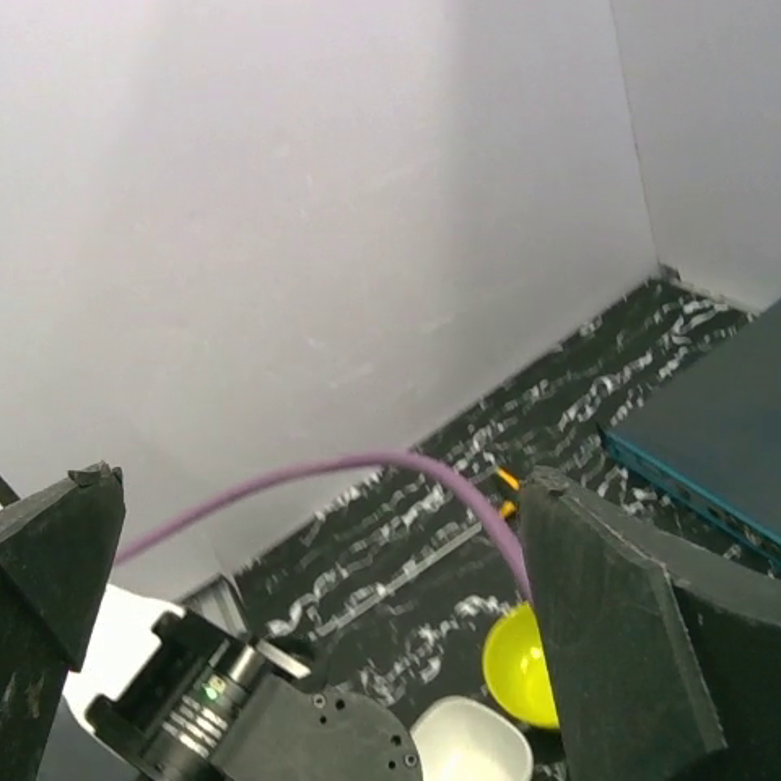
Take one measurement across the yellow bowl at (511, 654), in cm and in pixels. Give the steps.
Actual size: about 9.4 cm
Opposite edges: (504, 617), (526, 721)
Size in pixels = sqrt((526 - 504)^2 + (721 - 617)^2) = 106 px
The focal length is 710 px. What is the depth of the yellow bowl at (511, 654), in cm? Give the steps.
Depth = focal length * actual size / size in pixels = 710 * 9.4 / 106 = 63.0 cm
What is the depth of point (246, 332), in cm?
75.8
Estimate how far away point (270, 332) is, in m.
0.77
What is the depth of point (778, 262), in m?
0.81
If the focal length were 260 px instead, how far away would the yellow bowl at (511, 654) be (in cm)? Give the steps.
Depth = focal length * actual size / size in pixels = 260 * 9.4 / 106 = 23.1 cm
